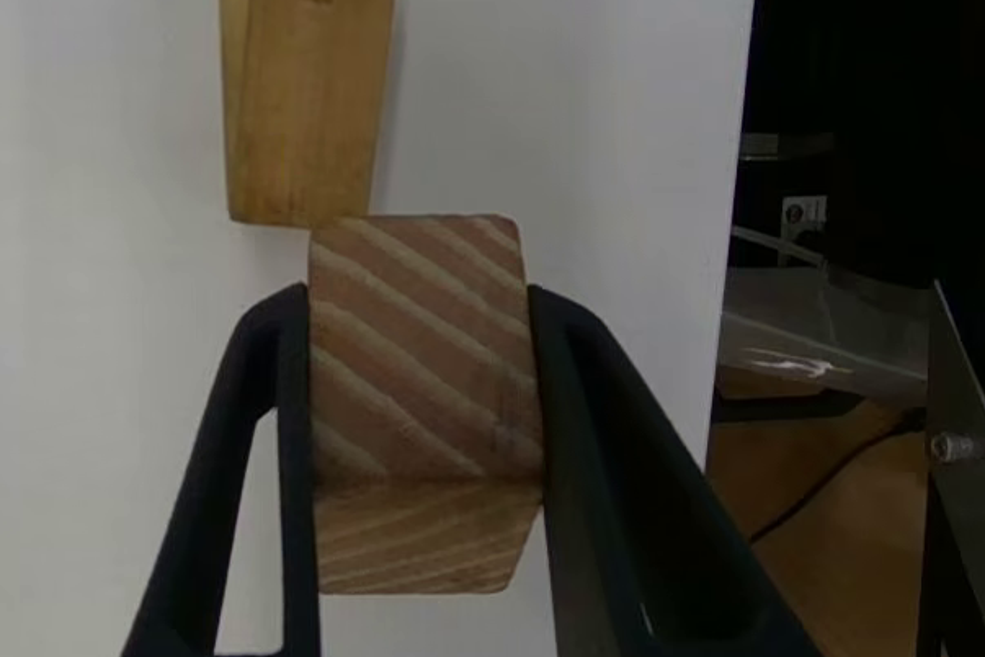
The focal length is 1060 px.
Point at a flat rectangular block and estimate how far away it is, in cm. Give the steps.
Location: (303, 75)
Edges: (222, 73), (388, 87)
Size in the image = √((388 - 222)² + (87 - 73)²) = 167 px
Actual size ≈ 3.6 cm
Distance from the camera = focal length · actual size / size in the image = 1060 · 3.6 / 167 = 22.9 cm
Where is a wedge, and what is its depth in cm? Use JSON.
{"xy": [422, 406], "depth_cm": 11.1}
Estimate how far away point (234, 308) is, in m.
0.272
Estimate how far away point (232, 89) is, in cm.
23.0
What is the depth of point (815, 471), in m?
1.074
